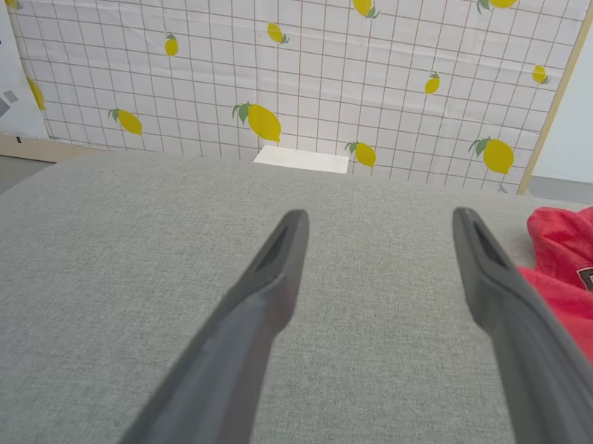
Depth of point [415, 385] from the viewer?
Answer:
approximately 19.7cm
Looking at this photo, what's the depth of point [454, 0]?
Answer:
approximately 65.7cm
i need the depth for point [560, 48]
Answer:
approximately 65.7cm
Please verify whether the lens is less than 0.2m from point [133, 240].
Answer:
no
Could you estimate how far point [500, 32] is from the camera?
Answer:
approximately 66.9cm
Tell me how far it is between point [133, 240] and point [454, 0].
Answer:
approximately 72.7cm
